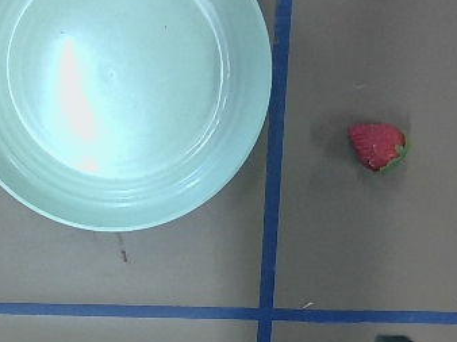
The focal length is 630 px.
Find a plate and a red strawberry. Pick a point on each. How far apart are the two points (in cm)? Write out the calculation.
Plate: pixel (108, 46), depth ≈ 39.9 cm
Red strawberry: pixel (379, 143), depth ≈ 38.5 cm
Gap across the image ≈ 17.7 cm
Depth gap = 39.9 - 38.5 = 1.4 cm
Total distance = √(gap across the image² + depth gap²) = √(17.7² + 1.4²) = 17.8 cm
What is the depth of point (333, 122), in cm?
40.9
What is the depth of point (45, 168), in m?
0.422
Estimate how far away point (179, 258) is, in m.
0.450
